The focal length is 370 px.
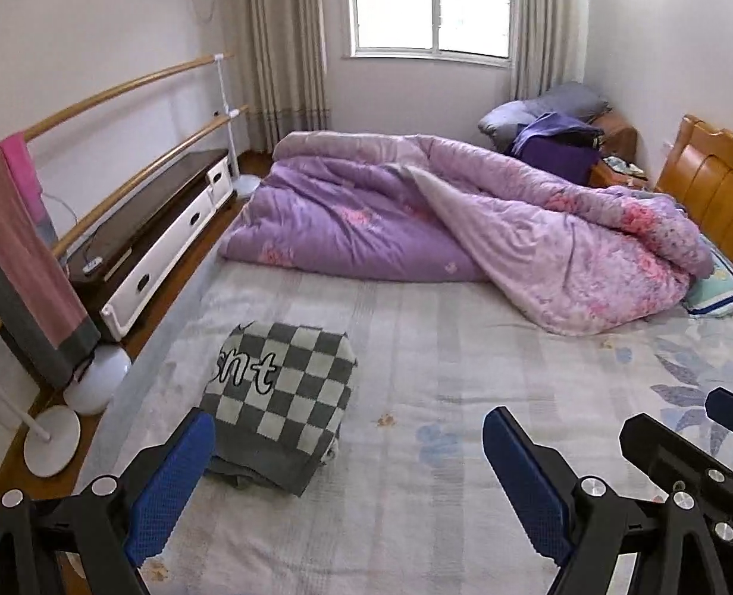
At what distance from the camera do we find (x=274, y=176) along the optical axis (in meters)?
1.273

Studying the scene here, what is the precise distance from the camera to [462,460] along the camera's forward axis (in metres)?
0.614

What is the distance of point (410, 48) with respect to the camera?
8.744 feet

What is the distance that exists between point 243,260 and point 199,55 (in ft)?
7.487

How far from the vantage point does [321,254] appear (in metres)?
1.004

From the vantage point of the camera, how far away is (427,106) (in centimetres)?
283.8

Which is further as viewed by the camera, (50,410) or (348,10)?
(348,10)

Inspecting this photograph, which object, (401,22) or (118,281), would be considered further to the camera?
(401,22)

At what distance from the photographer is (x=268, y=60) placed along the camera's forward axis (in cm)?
256.2

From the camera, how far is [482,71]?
2.593 m

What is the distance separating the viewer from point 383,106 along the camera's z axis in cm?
288.5

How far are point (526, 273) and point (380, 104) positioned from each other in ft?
8.365

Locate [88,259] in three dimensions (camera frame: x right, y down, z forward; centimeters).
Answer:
(-122.1, -18.3, 126.5)

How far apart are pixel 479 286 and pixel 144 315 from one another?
1.570 metres

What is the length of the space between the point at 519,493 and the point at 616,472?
28.36 inches

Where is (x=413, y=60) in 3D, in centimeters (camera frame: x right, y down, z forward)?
(42.1, -201.8, 261.9)

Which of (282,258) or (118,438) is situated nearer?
(118,438)

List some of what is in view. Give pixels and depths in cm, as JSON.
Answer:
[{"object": "bed", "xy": [467, 499], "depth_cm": 55.6}, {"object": "checkered garment", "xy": [282, 397], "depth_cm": 63.8}]
